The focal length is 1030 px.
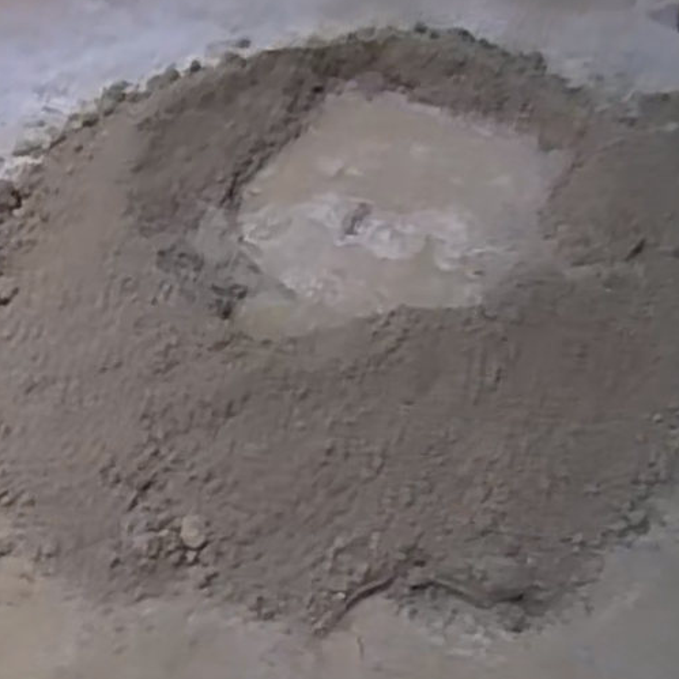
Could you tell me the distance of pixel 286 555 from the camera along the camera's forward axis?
1016 millimetres

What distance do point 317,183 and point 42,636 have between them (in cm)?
68.7

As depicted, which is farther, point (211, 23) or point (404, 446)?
point (211, 23)

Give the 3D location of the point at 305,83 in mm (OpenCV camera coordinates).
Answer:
(-49, -369, 1471)

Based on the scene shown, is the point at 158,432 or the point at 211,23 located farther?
the point at 211,23

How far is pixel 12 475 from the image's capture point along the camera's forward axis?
1.12 metres

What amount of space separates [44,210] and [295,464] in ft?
1.97

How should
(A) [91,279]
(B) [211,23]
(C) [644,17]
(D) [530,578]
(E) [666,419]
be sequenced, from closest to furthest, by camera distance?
(D) [530,578], (E) [666,419], (A) [91,279], (C) [644,17], (B) [211,23]

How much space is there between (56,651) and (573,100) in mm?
1036

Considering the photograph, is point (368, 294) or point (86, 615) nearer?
point (86, 615)

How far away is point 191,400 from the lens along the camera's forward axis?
3.526 feet

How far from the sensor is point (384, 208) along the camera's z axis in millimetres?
1331

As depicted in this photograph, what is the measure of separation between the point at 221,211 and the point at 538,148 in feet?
1.40

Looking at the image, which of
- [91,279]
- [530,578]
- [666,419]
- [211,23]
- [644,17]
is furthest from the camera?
[211,23]

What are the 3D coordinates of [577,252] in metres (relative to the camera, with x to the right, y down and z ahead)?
(0.277, -0.102, 1.200)

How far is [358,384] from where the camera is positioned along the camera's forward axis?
1.05m

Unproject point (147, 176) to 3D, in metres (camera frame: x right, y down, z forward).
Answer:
(-0.250, -0.213, 1.334)

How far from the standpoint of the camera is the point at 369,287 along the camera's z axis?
124.9 cm

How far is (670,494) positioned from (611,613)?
146 millimetres

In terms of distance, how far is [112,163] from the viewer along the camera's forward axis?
1.39m

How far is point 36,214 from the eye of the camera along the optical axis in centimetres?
141.4

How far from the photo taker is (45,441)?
1.13 m

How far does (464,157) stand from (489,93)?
10.0cm
